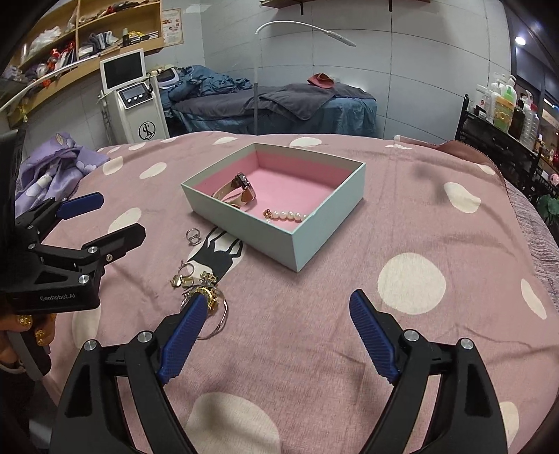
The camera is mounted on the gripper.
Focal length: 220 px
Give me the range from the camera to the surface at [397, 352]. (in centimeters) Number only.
6.3
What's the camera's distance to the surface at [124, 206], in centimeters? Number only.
32.6
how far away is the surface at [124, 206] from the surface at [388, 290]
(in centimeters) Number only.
43.1
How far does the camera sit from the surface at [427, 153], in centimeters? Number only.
32.5
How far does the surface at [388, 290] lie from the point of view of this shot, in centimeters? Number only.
16.4
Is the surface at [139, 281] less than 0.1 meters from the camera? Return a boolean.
False
